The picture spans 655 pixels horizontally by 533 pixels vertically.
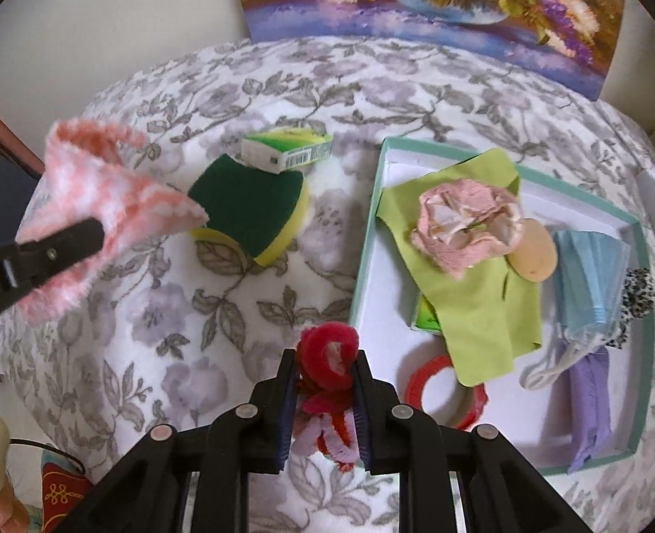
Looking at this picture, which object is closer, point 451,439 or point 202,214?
point 451,439

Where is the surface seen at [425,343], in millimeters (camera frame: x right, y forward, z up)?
(67, 179, -52)

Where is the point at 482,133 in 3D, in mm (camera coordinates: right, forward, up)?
(158, 236, 137)

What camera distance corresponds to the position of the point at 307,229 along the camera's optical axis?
22.2 cm

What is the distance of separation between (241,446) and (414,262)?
148 mm

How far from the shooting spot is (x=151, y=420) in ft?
0.601

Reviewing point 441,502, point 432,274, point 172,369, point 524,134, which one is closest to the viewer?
point 441,502

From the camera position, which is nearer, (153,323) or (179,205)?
(179,205)

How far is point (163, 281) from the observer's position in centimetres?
22.5

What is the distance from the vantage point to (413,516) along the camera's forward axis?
39 mm

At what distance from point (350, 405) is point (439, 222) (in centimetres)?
12.0

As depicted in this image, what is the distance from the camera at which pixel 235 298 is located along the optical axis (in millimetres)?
210

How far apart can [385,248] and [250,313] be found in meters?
0.112

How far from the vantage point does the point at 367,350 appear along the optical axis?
18.3 centimetres

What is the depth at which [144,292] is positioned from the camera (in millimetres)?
224

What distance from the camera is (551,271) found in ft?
0.546

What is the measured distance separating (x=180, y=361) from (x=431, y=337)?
7.66 inches

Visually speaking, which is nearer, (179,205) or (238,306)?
(179,205)

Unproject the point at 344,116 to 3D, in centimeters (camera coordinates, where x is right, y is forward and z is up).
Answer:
(1.8, 26.0, 15.4)

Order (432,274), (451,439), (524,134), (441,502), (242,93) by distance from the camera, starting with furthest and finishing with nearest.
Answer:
(242,93), (524,134), (432,274), (451,439), (441,502)

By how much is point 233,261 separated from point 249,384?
98mm

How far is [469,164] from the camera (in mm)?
199

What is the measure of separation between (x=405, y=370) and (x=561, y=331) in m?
0.137
